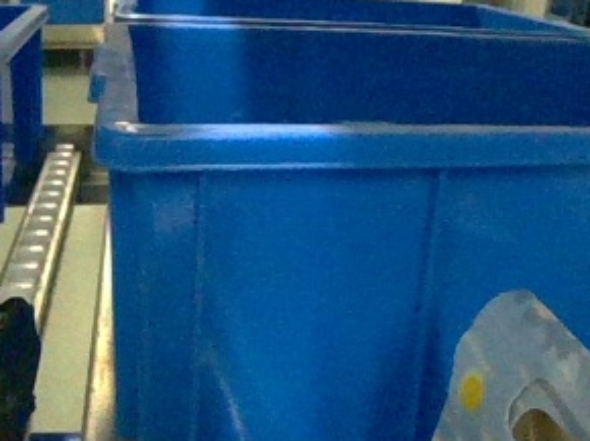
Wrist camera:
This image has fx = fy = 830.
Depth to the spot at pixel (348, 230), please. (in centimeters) 34.7
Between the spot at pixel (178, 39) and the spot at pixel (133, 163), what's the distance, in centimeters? 35.0
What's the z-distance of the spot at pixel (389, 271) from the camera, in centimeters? 35.9
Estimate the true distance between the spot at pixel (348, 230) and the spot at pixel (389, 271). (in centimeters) 2.8
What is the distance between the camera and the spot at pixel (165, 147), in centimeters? 30.7
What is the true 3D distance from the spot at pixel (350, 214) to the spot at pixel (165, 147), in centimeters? 8.5
